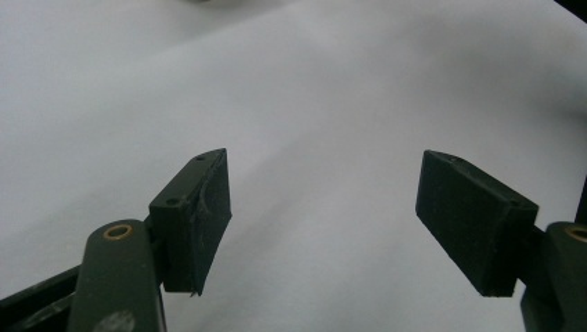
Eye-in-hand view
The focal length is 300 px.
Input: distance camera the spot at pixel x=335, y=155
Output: Approximately 19.3 cm.
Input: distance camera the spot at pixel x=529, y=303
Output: Approximately 6.6 cm.
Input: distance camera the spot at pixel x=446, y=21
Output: Approximately 31.4 cm.
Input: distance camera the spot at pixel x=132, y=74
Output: Approximately 17.8 cm.
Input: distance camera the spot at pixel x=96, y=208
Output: Approximately 13.9 cm.
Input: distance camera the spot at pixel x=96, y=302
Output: Approximately 4.6 cm.
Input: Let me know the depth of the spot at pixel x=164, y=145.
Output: Approximately 16.3 cm.
